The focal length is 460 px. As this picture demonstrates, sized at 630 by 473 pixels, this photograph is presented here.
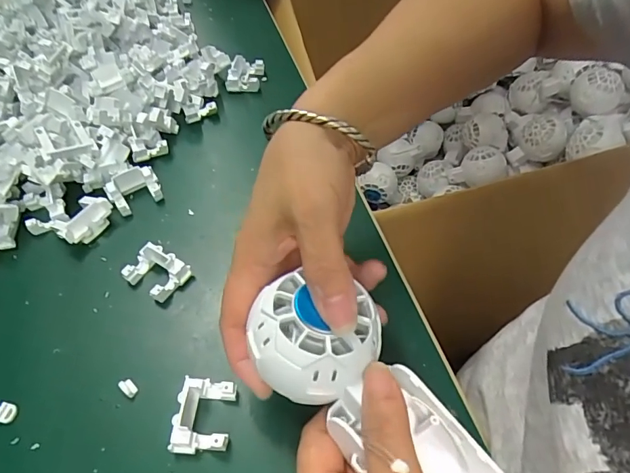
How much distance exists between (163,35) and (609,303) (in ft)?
1.416

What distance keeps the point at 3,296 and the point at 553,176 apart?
41.6 centimetres

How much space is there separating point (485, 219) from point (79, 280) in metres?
0.313

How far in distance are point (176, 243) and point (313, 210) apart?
0.162 meters

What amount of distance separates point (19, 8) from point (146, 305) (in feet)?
1.042

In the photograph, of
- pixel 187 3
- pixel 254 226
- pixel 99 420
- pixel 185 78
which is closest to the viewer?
pixel 254 226

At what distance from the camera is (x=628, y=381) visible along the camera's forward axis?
156 mm

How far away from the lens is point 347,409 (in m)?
0.205

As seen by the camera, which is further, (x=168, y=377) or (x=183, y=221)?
(x=183, y=221)

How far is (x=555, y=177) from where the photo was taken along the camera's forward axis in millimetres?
370

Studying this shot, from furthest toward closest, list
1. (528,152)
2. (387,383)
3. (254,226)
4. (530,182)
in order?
(528,152), (530,182), (254,226), (387,383)

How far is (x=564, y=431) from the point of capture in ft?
0.556

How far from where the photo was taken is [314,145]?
0.219m

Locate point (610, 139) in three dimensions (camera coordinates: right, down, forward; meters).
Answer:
(0.356, -0.117, 0.552)

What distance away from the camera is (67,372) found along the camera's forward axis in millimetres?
276

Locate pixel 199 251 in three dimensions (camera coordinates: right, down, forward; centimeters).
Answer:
(-8.2, 1.1, 32.4)

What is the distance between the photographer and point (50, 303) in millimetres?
304

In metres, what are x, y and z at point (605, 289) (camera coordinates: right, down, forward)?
(0.109, 0.020, 0.172)

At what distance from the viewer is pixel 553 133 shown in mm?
628

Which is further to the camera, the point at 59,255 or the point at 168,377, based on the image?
the point at 59,255

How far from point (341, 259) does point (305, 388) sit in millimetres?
58

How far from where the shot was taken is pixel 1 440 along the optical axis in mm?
252

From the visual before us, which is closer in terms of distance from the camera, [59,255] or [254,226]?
[254,226]
